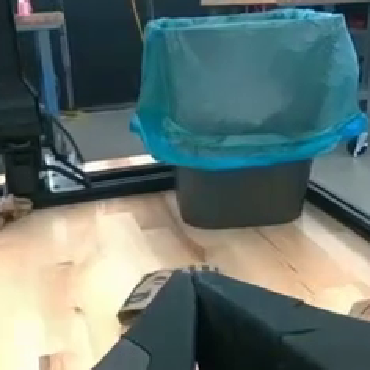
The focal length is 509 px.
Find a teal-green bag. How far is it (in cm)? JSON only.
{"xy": [248, 76], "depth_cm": 52.6}
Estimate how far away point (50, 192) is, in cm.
71.9
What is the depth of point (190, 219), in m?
0.626
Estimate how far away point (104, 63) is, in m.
4.311
